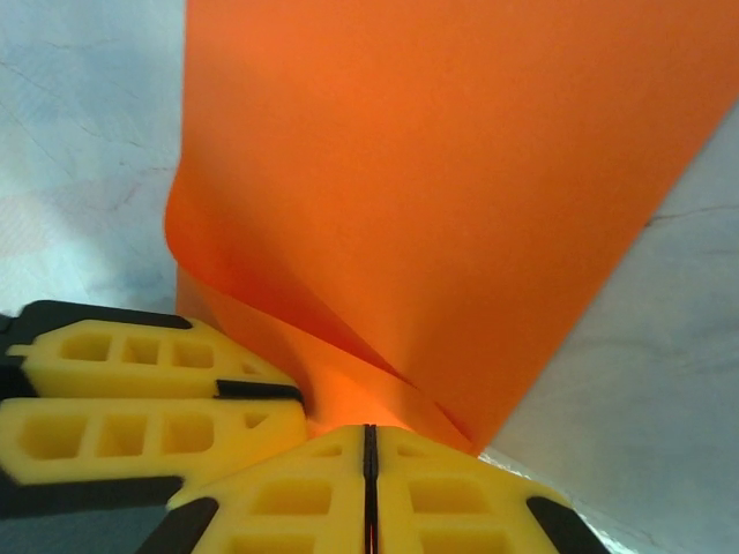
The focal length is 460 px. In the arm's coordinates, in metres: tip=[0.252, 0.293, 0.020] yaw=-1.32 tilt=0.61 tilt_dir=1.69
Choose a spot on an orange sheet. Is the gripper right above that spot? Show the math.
Orange sheet: at (417, 181)
Where the gripper would land: (399, 419)
Error right in the picture ~ 0.003 m
Error up in the picture ~ 0.053 m
Picture right, in the arm's axes = (cos(yaw), sin(yaw)) = (cos(-1.32), sin(-1.32)) = (0.248, -0.969)
Picture up, in the arm's axes = (-sin(yaw), cos(yaw)) = (0.969, 0.248)
Move = error right * picture right + error up * picture up = 0.003 * (0.248, -0.969) + 0.053 * (0.969, 0.248) = (0.052, 0.010) m
Target = tip + move = (0.252, 0.293) + (0.052, 0.010) = (0.304, 0.303) m
Distance to move = sqrt(0.052**2 + 0.010**2) = 0.053 m
Lined up (within 0.02 m)? 0.053 >= 0.02, so no
